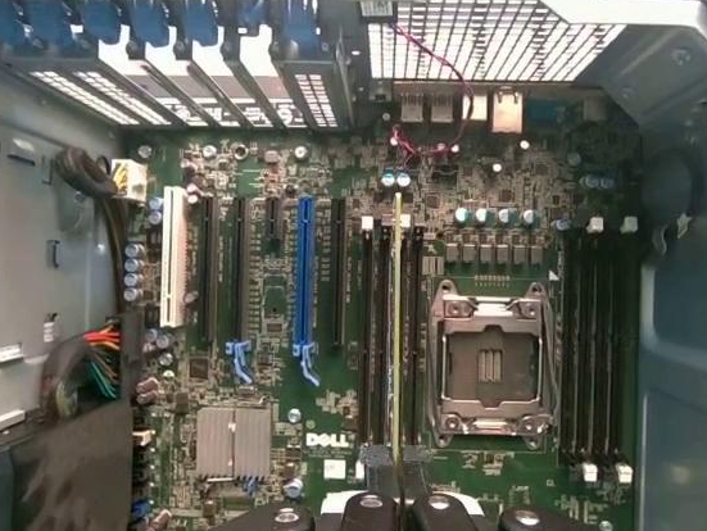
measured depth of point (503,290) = 12.3 in
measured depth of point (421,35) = 8.8 in
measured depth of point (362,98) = 12.0 in
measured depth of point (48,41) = 8.4 in
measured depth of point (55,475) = 9.2 in
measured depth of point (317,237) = 12.6 in
